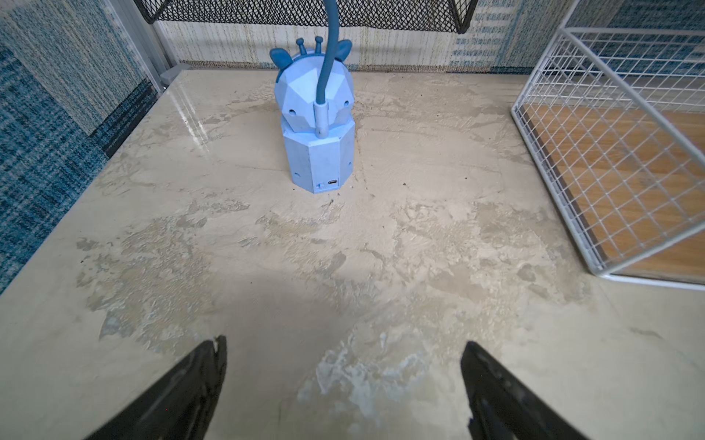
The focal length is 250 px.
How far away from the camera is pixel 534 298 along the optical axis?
17.4 cm

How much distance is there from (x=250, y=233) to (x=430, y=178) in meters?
0.174

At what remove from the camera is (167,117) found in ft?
0.995

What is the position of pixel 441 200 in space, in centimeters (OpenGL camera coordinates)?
(9.2, 1.2, -22.5)

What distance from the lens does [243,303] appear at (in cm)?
17.3

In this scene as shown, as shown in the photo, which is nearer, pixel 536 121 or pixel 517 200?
pixel 517 200

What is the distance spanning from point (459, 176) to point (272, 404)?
23.0 cm

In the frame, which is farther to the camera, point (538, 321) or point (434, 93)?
point (434, 93)

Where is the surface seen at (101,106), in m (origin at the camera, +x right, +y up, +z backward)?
(-0.298, 0.126, -0.306)

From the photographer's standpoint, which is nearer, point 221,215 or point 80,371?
point 80,371

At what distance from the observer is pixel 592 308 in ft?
0.555

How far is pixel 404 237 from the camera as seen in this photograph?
0.664ft

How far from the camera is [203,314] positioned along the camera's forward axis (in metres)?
0.169

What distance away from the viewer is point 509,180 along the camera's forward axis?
9.40 inches

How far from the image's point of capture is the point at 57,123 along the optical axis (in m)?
0.261

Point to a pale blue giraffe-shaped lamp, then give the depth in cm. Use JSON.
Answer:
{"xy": [316, 126], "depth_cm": 19.1}

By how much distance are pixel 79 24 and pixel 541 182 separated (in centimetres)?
51.9

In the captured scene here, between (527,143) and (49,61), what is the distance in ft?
1.662
